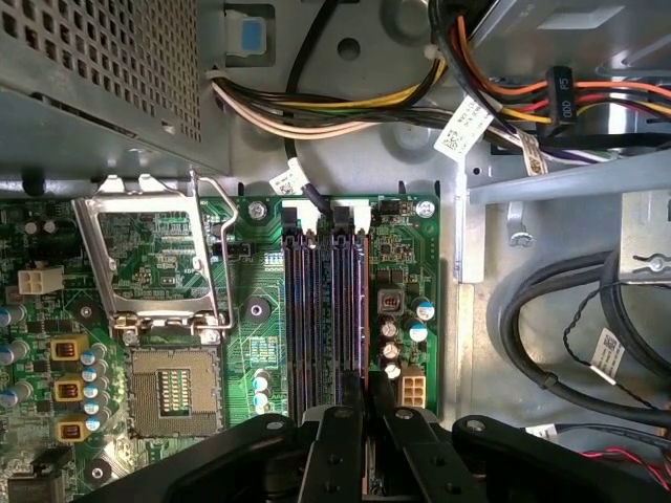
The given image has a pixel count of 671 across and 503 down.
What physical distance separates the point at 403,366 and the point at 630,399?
0.12m

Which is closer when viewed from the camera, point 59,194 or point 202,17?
point 202,17

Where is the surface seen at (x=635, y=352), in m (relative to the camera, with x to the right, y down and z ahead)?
(0.123, 0.040, 0.168)

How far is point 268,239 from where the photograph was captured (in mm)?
180

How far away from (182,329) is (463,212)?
0.14 metres

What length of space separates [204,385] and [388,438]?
0.345 feet

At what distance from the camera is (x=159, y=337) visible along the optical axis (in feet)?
0.60

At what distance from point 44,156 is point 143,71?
0.05 metres

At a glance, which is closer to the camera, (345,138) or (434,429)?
(434,429)

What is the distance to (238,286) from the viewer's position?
0.18 m

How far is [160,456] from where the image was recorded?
0.19 metres

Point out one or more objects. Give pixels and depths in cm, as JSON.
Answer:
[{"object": "ram", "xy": [366, 304], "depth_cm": 16.3}, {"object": "open processor socket", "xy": [173, 393], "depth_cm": 18.5}]

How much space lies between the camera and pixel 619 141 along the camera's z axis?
165 mm

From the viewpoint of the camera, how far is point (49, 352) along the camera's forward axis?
18.3 centimetres

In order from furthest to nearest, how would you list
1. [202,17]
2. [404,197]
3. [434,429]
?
[404,197] → [202,17] → [434,429]

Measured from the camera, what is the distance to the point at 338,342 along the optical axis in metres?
0.17

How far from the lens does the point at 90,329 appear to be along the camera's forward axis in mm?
183

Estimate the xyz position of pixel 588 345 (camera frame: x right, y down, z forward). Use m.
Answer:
(0.123, 0.043, 0.200)
